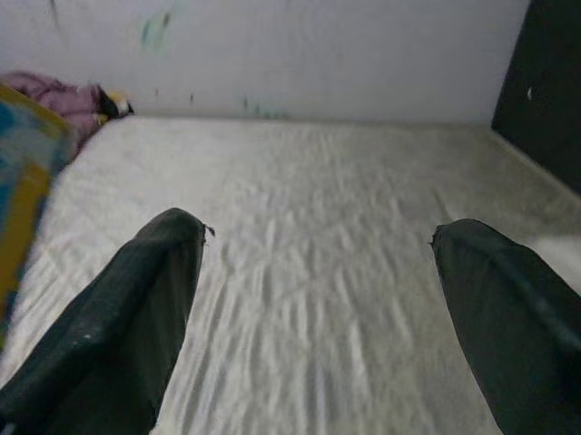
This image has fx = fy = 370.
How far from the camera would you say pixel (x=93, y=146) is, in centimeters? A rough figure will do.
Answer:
Approx. 106 centimeters
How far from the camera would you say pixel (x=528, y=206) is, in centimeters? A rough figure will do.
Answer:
Approx. 84 centimeters
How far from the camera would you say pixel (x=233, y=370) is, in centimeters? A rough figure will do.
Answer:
Approx. 47 centimeters
